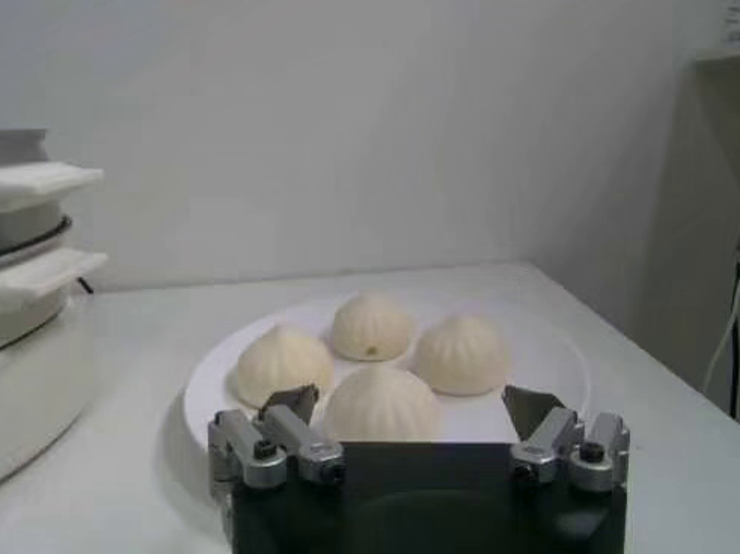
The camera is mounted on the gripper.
Would you say the surface at <398, 77> or the surface at <344, 396> is farther from the camera? -> the surface at <398, 77>
If you measured from the camera, would the surface at <568, 53> or the surface at <394, 499> be closer? -> the surface at <394, 499>
Depth estimate for the surface at <480, 131>, please. Report lengths in cm. -> around 66.6 cm
Range to the surface at <45, 143>, in cm? -> around 63.6 cm
How far does the surface at <626, 200> lie from the point of view of this shot, in cm? -> around 71.2 cm
How far apart, point to point, are the surface at <344, 396> and the surface at <568, 53>, in cm? -> around 56.0 cm
In three-dimensional space, how far apart are the surface at <626, 200> and the surface at <480, 131>, in cm? -> around 24.5 cm
